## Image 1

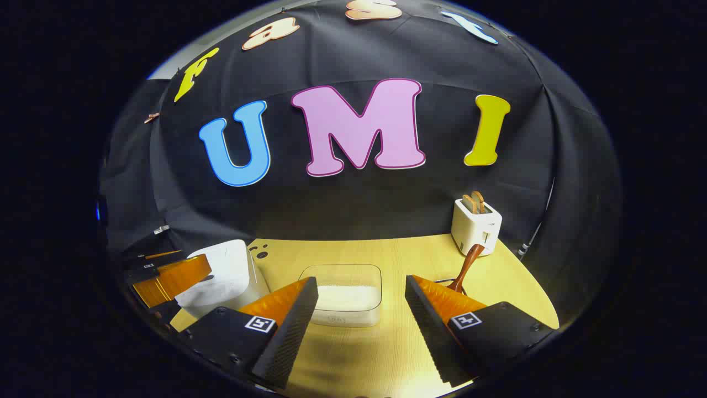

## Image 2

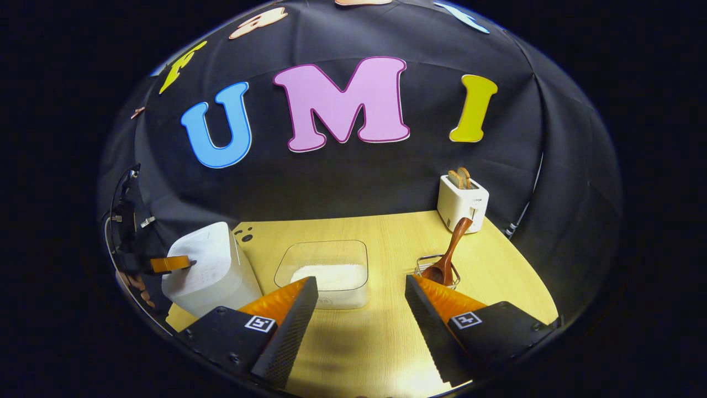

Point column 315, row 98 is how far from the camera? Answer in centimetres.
36.9 centimeters
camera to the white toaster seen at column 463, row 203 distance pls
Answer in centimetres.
47.3 centimeters
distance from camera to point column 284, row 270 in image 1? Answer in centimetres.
56.1 centimeters
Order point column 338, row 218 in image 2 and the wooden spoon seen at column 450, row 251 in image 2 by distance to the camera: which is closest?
The wooden spoon seen at column 450, row 251 in image 2
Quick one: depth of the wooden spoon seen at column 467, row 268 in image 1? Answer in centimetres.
29.4 centimeters
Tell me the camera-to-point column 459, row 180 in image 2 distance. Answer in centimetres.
51.5 centimeters
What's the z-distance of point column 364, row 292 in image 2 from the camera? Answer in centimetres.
31.2 centimeters
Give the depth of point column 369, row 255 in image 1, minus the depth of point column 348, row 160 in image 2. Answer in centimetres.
8.8 centimeters
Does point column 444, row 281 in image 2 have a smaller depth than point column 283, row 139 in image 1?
Yes
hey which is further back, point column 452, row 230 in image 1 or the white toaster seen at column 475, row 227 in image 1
Point column 452, row 230 in image 1
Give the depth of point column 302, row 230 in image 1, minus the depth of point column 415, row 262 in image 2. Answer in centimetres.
23.4 centimeters
